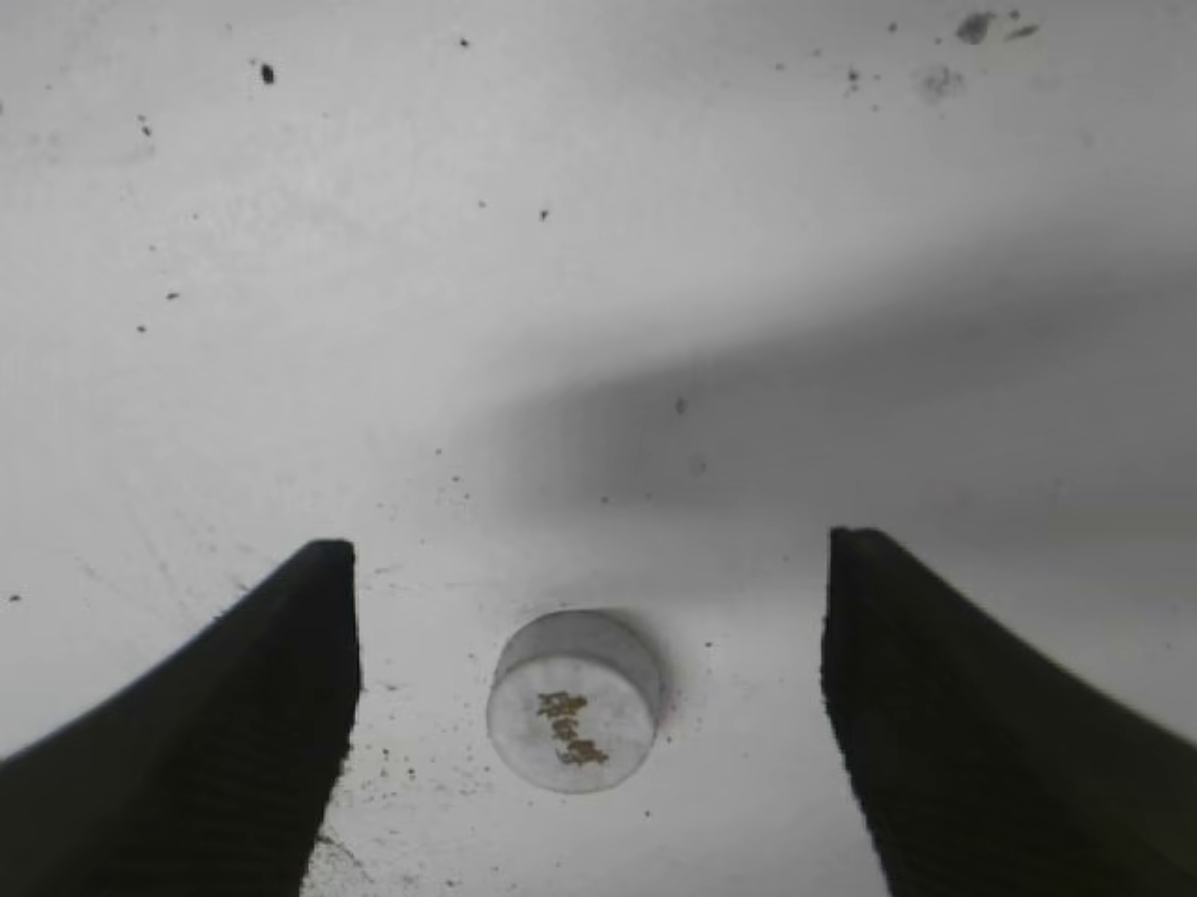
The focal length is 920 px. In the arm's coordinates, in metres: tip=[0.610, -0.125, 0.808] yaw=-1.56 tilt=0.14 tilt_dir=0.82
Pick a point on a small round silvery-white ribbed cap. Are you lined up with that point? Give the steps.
Small round silvery-white ribbed cap: at (575, 692)
Where the gripper would land: (610, 503)
Error right in the picture ≈ -0.004 m
Error up in the picture ≈ -0.030 m
Picture right, in the arm's axes = (cos(yaw), sin(yaw)) = (cos(-1.56), sin(-1.56)) = (0.011, -1.000)
Picture up, in the arm's axes = (-sin(yaw), cos(yaw)) = (1.000, 0.011)
Move = error right × picture right + error up × picture up = -0.004 × (0.011, -1.000) + (-0.030) × (1.000, 0.011) = (-0.030, 0.004) m
Goal = tip + move = (0.610, -0.125) + (-0.030, 0.004) = (0.580, -0.121) m
Distance to move = √((-0.030)² + 0.004²) = 0.030 m
Lined up (within 0.02 m)? 0.030 ≥ 0.02, so no
